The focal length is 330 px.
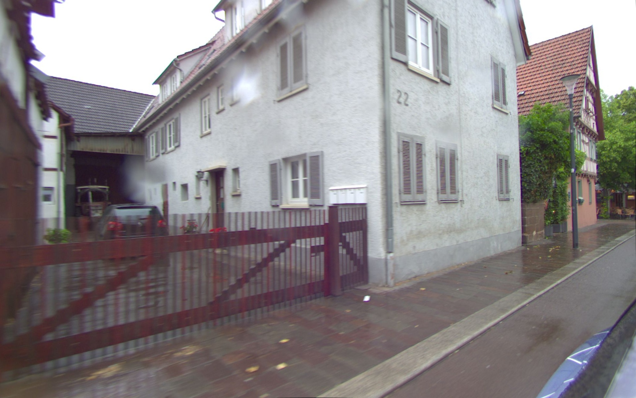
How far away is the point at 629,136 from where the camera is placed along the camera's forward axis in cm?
2667

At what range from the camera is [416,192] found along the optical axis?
20.4ft

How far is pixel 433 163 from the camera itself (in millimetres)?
6690

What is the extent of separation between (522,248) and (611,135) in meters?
24.0

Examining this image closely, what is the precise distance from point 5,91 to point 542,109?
13.6m

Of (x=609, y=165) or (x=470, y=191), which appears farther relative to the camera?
(x=609, y=165)

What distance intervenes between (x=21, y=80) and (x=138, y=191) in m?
18.5

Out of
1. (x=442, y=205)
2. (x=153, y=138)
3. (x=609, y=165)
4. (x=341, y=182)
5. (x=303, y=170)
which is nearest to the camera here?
(x=341, y=182)

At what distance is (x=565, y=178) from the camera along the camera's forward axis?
596 inches

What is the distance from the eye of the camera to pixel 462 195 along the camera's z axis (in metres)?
7.53

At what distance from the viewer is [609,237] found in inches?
476

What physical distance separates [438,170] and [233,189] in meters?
5.97

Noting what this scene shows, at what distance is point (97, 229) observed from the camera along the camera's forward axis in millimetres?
3172

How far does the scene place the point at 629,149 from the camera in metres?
25.6

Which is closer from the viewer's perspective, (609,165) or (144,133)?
(144,133)

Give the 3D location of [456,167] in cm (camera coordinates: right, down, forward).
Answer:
(322, -59, 738)

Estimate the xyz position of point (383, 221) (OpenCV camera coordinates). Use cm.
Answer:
(118, 43, 558)

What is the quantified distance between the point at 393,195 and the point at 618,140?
29.8 m

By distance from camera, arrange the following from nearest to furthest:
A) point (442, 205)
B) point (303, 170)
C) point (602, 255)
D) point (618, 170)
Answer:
1. point (442, 205)
2. point (303, 170)
3. point (602, 255)
4. point (618, 170)

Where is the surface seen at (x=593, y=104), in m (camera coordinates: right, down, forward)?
(16.08, -5.02, 18.94)

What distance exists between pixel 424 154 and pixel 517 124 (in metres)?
7.20

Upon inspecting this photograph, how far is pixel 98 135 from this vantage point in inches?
687

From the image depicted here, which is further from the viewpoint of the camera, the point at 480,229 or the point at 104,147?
the point at 104,147
